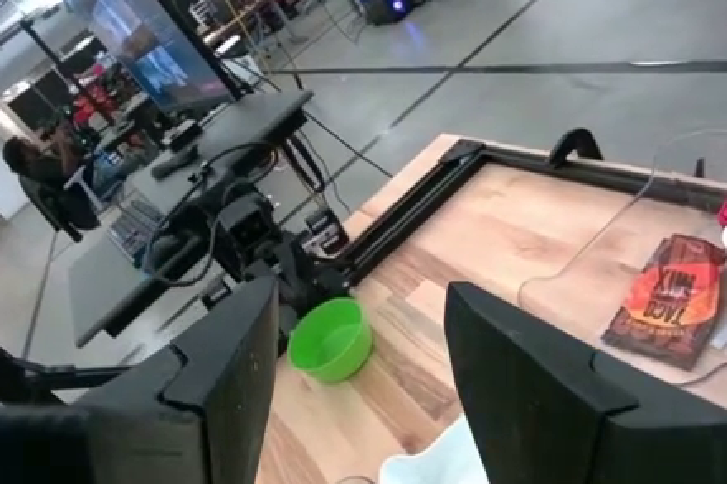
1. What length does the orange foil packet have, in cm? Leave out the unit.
12.2
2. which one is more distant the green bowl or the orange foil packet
green bowl
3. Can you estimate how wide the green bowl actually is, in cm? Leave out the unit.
11.2
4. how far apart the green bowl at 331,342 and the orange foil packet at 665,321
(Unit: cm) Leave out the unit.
40.5
